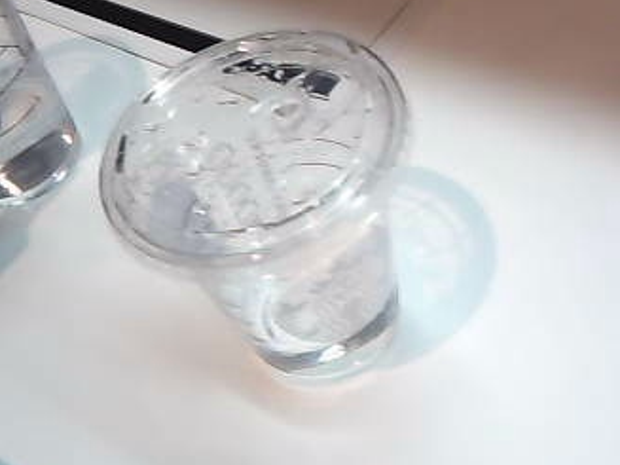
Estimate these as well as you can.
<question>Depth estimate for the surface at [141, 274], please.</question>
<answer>383 mm.</answer>
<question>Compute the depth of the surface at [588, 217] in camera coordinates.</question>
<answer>343 mm.</answer>
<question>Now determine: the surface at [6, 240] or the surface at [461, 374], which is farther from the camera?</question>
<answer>The surface at [6, 240].</answer>
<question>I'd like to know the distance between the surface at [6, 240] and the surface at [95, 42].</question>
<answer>141 mm.</answer>
